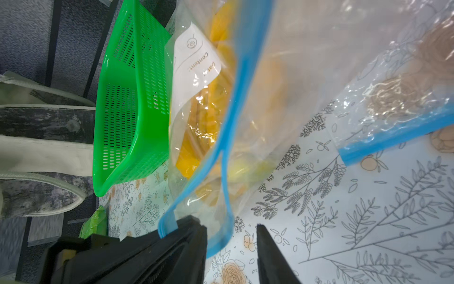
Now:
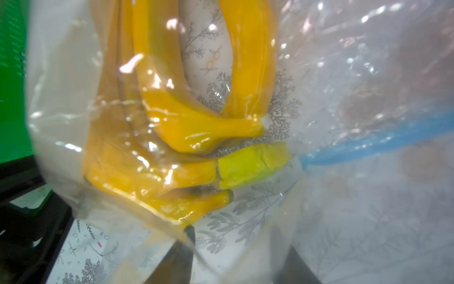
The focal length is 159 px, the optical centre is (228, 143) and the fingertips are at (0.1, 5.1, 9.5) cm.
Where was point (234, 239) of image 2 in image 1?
[283, 208]
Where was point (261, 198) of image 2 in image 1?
[304, 175]
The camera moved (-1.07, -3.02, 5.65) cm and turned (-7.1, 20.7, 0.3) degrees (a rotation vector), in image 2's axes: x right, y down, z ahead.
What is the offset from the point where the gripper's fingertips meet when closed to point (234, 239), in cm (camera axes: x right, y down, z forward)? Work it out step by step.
In image 1: (283, 208)
Lens distortion: small
Corrected for the turn = (283, 208) rotated by (7.1, -20.7, -0.3) degrees = (223, 183)
Parallax in y = 183 − 239 = -56 px
Pixels from centre = 183 − 143 = 40 px
Depth = (focal length × move down − pixels from centre × move ahead) / parallax = (159 × (-3.02) − 40 × 5.65) / (-56) = (-480.18 − 226) / (-56) = -706.18 / (-56) = 12.6 cm
Right of the camera ≈ 0.5 cm
Down from the camera ≈ 7.1 cm
From the fingertips = (right, down, depth) − fingertips = (0.5, 7.1, 12.6) − (0.1, 5.1, 9.5) = (0.4, 2.0, 3.1) cm
Between the fingers? no
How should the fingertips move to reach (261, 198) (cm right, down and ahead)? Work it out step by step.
In image 1: (304, 175)
Lens distortion: small
Corrected for the turn = (304, 175) rotated by (7.1, -20.7, -0.3) degrees = (241, 152)
Parallax in y = 152 − 198 = -46 px
Pixels from centre = 152 − 143 = 9 px
Depth = (focal length × move down − pixels from centre × move ahead) / parallax = (159 × (-3.02) − 9 × 5.65) / (-46) = (-480.18 − 50.85) / (-46) = -531.03 / (-46) = 11.5 cm
Right of the camera ≈ 2.4 cm
Down from the camera ≈ 3.7 cm
From the fingertips = (right, down, depth) − fingertips = (2.4, 3.7, 11.5) − (0.1, 5.1, 9.5) = (2.3, -1.4, 2.0) cm
Between the fingers? no
